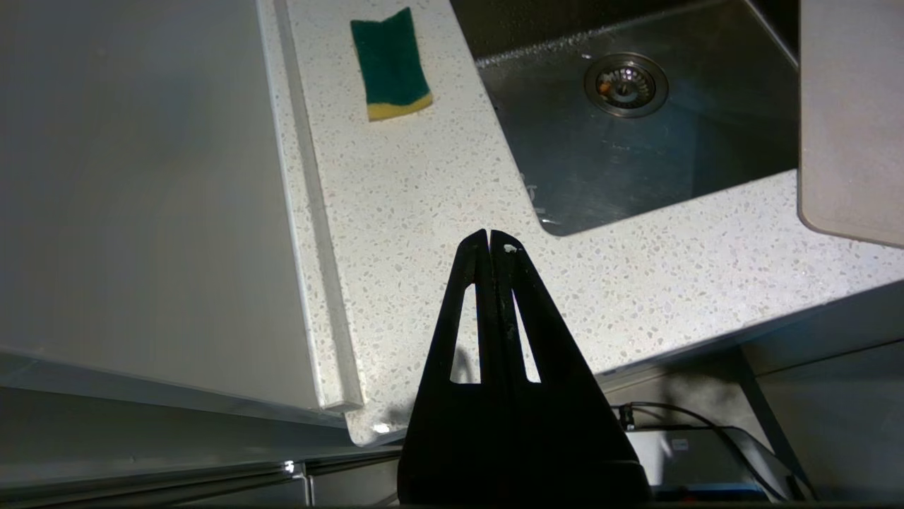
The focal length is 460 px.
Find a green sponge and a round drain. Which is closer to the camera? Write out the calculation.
Green sponge: at (400, 96), depth ≈ 37.7 cm
Round drain: at (626, 83), depth ≈ 67.6 cm
Depths: 37.7 < 67.6
Answer: green sponge
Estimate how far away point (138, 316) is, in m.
0.144
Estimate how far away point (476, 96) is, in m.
0.393
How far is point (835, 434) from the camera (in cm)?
82.4
